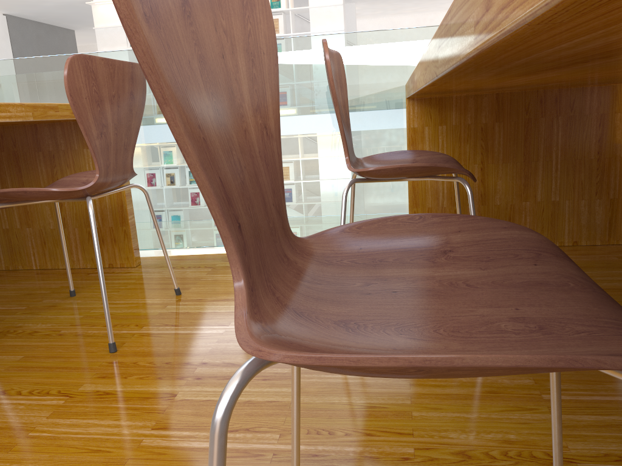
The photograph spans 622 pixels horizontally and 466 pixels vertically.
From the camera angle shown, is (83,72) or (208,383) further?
(83,72)

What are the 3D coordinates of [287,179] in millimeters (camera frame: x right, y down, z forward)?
(-89, -203, 2058)

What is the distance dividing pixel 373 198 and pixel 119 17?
181cm

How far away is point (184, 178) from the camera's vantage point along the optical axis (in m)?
2.08

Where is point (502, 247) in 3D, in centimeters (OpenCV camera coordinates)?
(20, 2, 58)

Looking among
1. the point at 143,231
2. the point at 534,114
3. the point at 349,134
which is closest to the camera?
the point at 349,134

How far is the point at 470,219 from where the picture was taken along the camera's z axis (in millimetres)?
631

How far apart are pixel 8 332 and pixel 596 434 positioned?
1.42 meters

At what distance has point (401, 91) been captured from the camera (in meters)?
1.96

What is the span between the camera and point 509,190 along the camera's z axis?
193 centimetres

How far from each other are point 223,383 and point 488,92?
1.30 metres

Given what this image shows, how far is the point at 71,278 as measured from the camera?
1722 millimetres

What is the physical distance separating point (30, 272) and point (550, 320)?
82.4 inches

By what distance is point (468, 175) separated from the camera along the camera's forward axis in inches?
49.9

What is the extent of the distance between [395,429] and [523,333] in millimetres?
592

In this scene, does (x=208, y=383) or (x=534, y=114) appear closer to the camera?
(x=208, y=383)

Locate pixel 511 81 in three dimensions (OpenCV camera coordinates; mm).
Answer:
(301, -227, 807)

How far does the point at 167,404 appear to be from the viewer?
1.04 m

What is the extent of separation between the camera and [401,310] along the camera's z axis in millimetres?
446

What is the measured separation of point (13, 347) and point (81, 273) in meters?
0.67

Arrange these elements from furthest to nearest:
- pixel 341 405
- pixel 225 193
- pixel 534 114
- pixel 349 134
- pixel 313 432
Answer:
pixel 534 114
pixel 349 134
pixel 341 405
pixel 313 432
pixel 225 193

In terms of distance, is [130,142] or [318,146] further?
[318,146]

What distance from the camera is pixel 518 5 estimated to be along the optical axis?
19cm
